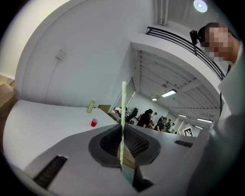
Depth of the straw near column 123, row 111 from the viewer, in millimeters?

Looks like 106 mm.

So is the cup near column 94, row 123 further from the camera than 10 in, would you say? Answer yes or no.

Yes.

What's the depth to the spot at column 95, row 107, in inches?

I'd say 48.6 in.

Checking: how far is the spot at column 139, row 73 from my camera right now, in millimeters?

The camera is 2578 mm from the spot at column 139, row 73.

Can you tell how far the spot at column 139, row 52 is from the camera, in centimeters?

The camera is 146.9 cm from the spot at column 139, row 52.

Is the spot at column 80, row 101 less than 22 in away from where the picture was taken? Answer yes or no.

No.

